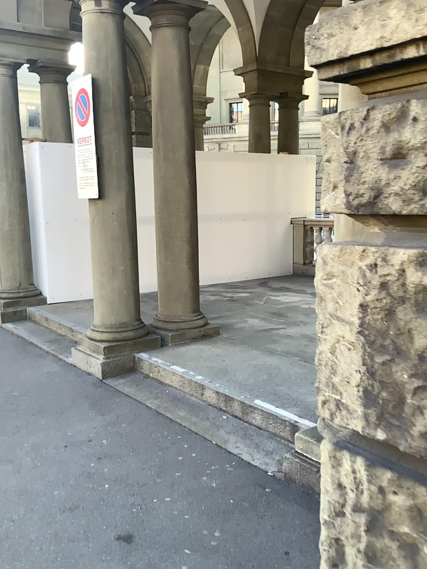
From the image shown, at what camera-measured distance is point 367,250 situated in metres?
1.31

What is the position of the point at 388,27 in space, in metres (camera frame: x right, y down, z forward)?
(0.35, -0.52, 1.16)

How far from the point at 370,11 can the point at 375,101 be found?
0.18 metres

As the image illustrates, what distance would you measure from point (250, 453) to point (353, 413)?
7.08 ft

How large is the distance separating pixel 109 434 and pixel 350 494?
262 cm

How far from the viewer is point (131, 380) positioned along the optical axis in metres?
4.93

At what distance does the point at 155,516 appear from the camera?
9.11ft

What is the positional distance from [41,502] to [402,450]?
87.4 inches

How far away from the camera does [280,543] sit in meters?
2.52

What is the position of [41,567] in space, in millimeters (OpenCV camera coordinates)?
(-715, 1178, 2415)

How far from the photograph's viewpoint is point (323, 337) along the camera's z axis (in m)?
1.42

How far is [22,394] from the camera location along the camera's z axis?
4.66m

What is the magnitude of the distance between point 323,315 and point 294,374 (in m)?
2.91

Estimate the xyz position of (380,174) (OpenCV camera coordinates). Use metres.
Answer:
(0.37, -0.24, 1.25)

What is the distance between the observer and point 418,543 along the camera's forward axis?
1269mm

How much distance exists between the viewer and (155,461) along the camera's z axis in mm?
3370

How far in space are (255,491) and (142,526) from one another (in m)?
0.63

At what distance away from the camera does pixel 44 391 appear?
4.71 m
